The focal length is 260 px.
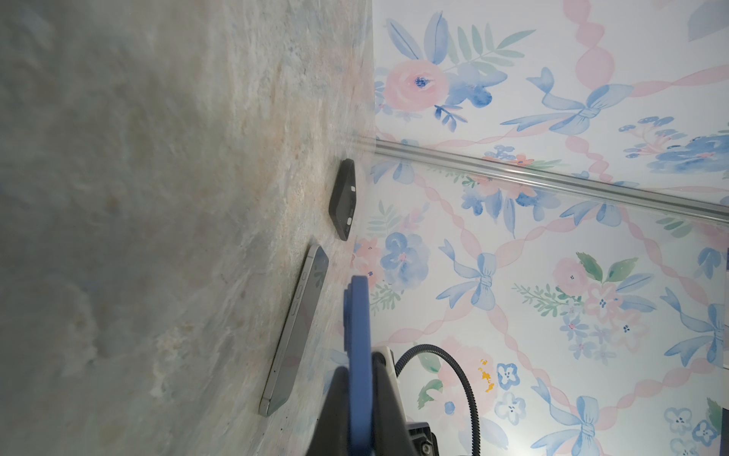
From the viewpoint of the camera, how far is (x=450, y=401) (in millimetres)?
659

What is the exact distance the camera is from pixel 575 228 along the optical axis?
2.257ft

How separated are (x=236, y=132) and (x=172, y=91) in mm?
34

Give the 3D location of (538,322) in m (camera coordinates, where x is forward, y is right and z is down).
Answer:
(0.665, 0.473, 0.216)

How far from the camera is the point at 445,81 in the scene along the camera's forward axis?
18.15 inches

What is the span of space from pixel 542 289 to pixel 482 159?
0.361 m

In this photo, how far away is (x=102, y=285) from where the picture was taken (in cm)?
7.0

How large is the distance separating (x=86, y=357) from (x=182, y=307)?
32 mm

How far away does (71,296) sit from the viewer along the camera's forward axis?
0.207 ft

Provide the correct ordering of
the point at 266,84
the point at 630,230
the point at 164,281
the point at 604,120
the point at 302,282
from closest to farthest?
the point at 164,281, the point at 266,84, the point at 302,282, the point at 604,120, the point at 630,230

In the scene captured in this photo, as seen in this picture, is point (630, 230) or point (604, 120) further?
point (630, 230)

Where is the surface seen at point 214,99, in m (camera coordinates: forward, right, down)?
(0.096, -0.054, -0.047)

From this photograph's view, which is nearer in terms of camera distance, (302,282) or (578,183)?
(302,282)

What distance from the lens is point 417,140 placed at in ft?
2.247

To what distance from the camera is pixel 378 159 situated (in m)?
0.754

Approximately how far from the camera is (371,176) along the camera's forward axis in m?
0.746

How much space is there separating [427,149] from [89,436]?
74.9 cm
